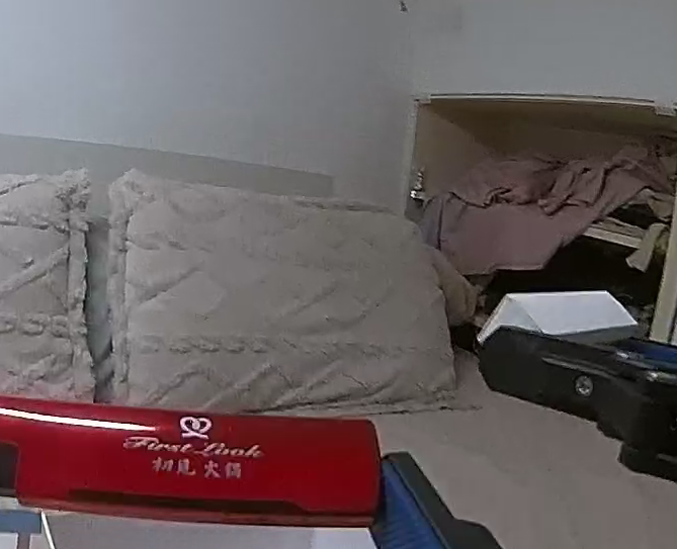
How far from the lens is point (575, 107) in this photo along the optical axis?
1262 mm

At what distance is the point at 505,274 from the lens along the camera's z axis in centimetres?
147.3

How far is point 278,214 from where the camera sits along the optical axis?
107.4cm

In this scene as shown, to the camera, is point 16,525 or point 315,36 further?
point 315,36

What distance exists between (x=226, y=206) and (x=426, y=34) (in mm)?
911

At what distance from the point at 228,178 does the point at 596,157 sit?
0.874m

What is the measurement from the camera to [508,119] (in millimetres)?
1609

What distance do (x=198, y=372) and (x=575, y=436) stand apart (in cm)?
69.5

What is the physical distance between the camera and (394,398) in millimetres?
1103

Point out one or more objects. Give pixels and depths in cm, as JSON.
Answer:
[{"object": "glossy red box", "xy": [173, 456], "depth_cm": 10.2}]

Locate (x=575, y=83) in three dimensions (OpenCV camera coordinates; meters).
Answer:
(0.521, -0.394, 1.215)

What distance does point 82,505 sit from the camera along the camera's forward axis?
0.317ft

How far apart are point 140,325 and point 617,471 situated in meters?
0.812

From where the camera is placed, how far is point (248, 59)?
4.496 feet

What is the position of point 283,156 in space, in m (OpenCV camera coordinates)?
(-0.124, -0.282, 1.471)

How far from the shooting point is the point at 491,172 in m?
1.497

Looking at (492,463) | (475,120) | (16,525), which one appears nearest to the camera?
(16,525)

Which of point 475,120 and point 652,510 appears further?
point 475,120
